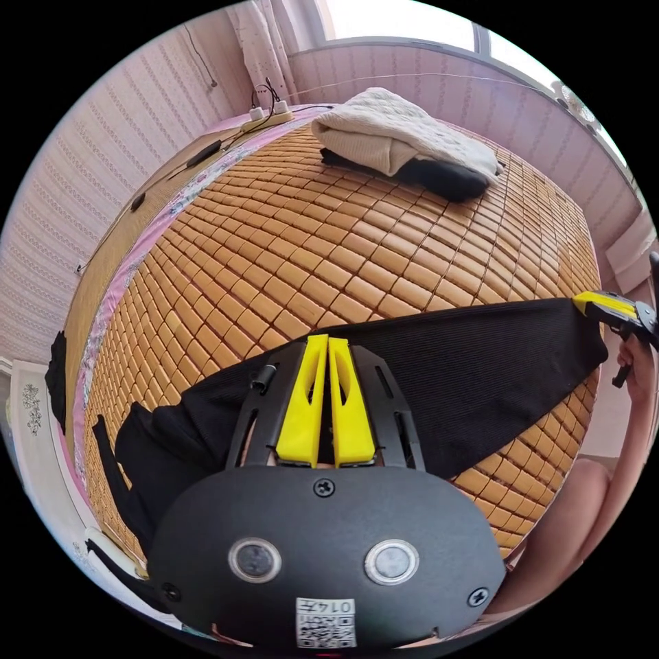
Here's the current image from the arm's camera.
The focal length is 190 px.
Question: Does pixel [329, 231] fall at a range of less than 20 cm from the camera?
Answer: no

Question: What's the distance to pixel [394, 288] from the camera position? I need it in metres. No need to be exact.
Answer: approximately 0.23 m

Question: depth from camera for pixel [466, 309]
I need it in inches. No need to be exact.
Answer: approximately 8 in

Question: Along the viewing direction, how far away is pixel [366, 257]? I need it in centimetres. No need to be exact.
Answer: approximately 24 cm

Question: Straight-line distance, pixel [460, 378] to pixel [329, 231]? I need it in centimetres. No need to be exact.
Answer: approximately 26 cm

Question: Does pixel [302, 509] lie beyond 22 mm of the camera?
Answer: yes

